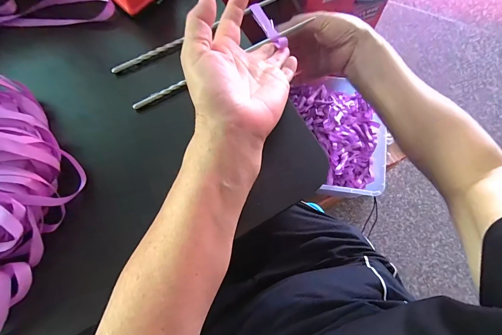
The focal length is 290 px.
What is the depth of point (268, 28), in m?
0.320
